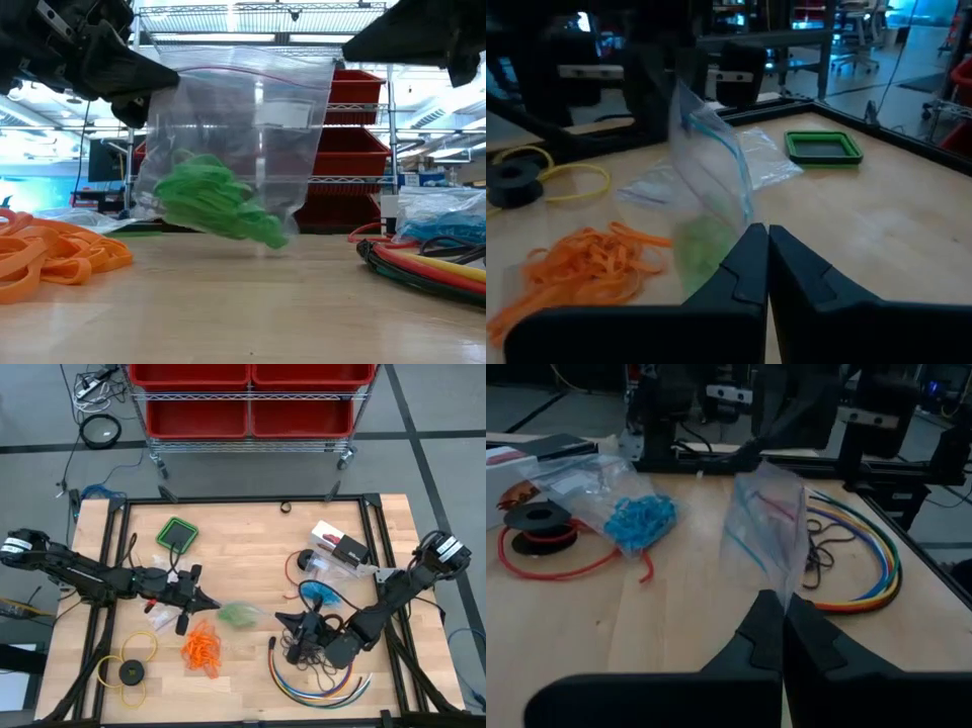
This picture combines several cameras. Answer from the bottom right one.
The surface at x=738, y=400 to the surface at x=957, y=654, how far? roughly 313 mm
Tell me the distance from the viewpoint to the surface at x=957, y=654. roughly 292 mm
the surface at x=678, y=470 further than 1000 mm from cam no
